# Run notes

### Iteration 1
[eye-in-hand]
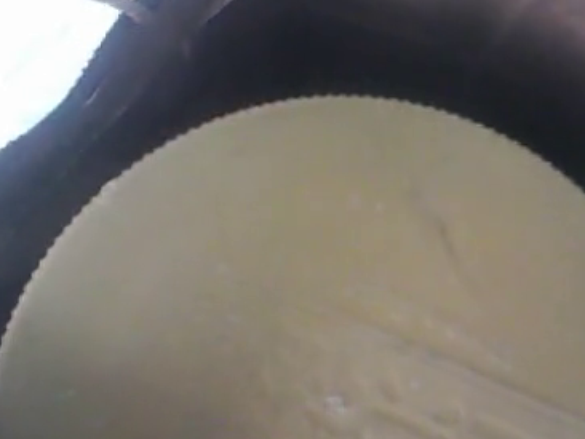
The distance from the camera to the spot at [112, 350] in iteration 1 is 0.097m.

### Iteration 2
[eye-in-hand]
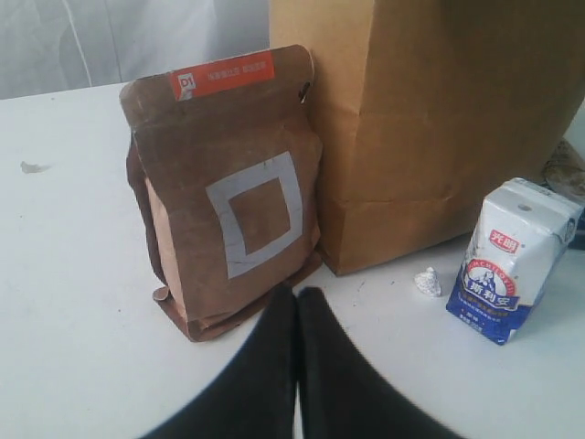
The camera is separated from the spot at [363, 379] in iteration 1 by 0.095m.

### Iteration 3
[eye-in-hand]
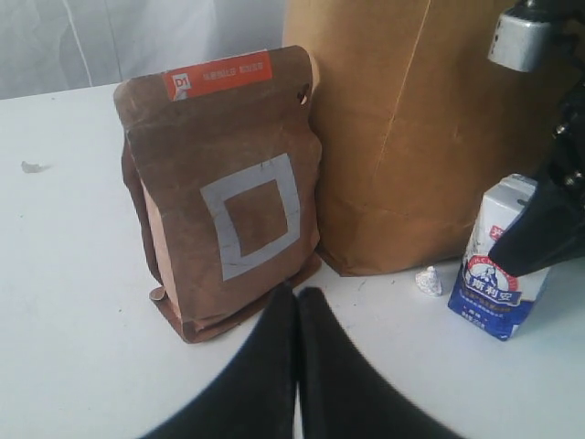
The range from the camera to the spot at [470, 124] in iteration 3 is 0.275m.
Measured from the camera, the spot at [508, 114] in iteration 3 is 0.274m away.
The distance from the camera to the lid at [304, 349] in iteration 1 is 0.096m.
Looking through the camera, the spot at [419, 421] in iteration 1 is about 0.094m away.
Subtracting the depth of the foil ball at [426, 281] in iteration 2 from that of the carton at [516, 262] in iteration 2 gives -0.062m.
